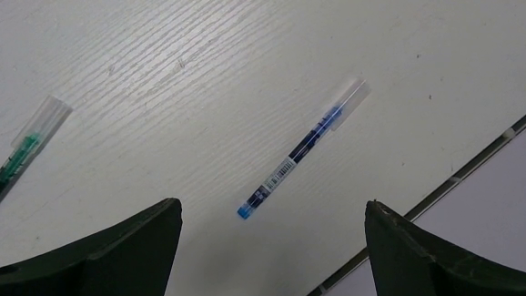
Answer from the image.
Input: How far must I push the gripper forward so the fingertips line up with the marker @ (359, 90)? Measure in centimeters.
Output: 14.6
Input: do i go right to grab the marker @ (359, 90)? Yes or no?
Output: yes
